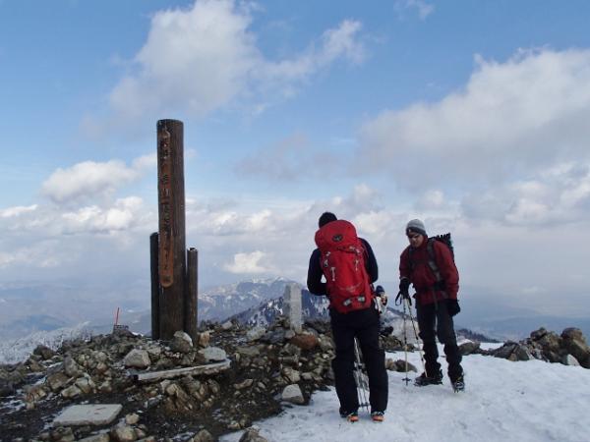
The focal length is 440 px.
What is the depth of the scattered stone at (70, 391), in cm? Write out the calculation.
Opposite edges: (61, 392), (82, 392)
Real size ≈ 34.3 cm
Size in the image = 82 − 61 = 21 px
Depth = focal length × real size ÷ size in the image = 440 × 34.3 ÷ 21 = 718.7 cm
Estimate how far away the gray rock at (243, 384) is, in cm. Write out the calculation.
Opposite edges: (234, 387), (253, 381)
Real size ≈ 34.3 cm
Size in the image = √((253 − 234)² + (387 − 381)²) = 20 px
Depth = focal length × real size ÷ size in the image = 440 × 34.3 ÷ 20 = 754.6 cm
